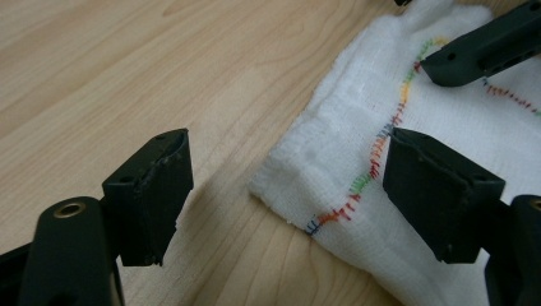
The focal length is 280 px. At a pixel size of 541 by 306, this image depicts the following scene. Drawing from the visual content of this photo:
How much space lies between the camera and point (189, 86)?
132 millimetres

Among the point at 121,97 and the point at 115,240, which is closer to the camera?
the point at 115,240

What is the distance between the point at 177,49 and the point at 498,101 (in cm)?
14.7

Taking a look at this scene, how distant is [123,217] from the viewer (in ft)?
0.21

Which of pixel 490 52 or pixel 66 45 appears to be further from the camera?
pixel 66 45

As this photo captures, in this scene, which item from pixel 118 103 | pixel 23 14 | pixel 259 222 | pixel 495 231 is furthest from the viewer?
pixel 23 14

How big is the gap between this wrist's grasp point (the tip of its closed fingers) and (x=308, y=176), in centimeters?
2.1

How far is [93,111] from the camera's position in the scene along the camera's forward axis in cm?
12.4

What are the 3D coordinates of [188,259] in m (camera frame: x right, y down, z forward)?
(-0.030, 0.038, 0.099)

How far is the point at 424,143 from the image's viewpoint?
7.9cm

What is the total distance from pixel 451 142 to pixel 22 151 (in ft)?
0.56

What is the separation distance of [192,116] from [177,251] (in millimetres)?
58

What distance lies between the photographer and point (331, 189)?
3.56 inches

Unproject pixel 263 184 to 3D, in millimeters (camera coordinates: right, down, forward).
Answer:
(-2, 11, 95)

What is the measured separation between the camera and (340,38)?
0.498ft

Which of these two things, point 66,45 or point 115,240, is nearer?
point 115,240

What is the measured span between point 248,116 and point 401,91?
0.07 m

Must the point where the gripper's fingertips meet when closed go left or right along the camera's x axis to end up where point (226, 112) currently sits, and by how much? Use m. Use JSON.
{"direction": "left", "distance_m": 0.030}

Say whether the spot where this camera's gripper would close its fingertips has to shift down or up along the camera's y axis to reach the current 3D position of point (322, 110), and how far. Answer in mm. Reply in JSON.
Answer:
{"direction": "up", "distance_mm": 18}

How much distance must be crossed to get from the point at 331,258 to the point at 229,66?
10.0cm

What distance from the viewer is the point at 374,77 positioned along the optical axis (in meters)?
0.12

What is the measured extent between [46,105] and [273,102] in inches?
4.05

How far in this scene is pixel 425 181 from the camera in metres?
0.07

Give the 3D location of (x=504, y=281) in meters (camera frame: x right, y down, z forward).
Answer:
(0.050, 0.027, 0.059)

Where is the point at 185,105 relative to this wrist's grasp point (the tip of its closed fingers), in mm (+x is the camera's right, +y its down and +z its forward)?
(-49, -24, 16)

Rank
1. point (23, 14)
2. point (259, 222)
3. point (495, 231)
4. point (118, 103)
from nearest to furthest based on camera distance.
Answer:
point (495, 231) → point (259, 222) → point (118, 103) → point (23, 14)

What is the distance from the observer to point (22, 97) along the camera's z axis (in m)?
0.12
